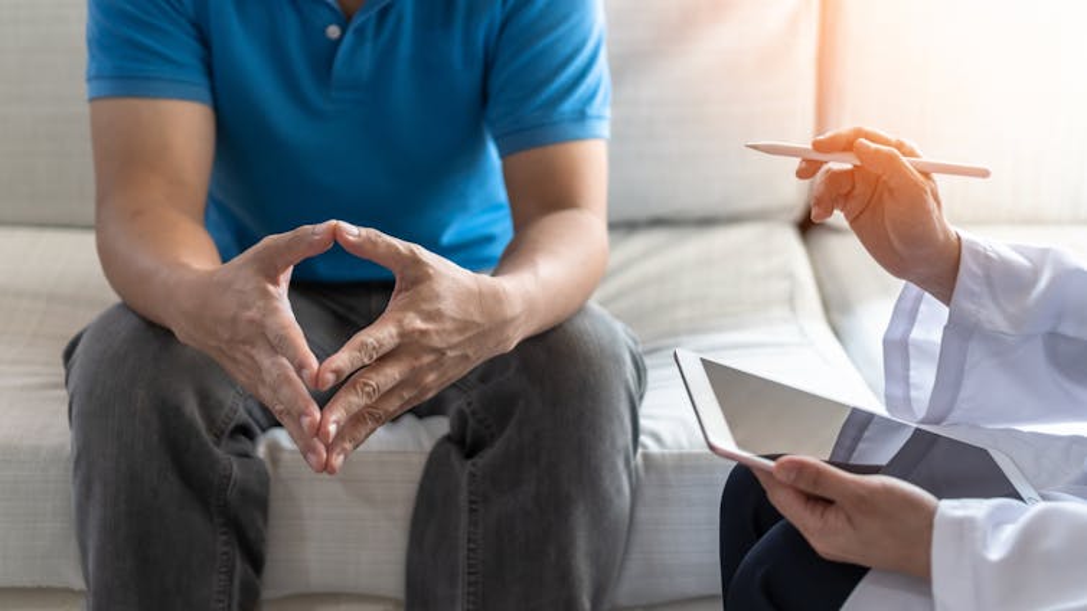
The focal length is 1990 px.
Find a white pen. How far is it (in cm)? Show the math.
Pixel: (852, 160)
Edges: (748, 146), (988, 172)
Size in the image = √((988 − 748)² + (172 − 146)²) = 241 px
Real size ≈ 16.3 cm
Depth = focal length × real size / size in the image = 1990 × 16.3 / 241 = 134.6 cm
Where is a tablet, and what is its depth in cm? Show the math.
Pixel: (816, 425)
Edges: (686, 388), (1035, 492)
Size in the image = √((1035 − 686)² + (492 − 388)²) = 364 px
Real size ≈ 23.6 cm
Depth = focal length × real size / size in the image = 1990 × 23.6 / 364 = 129.0 cm
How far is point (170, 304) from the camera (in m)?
1.421
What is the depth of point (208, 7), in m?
1.564
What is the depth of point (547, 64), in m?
1.576
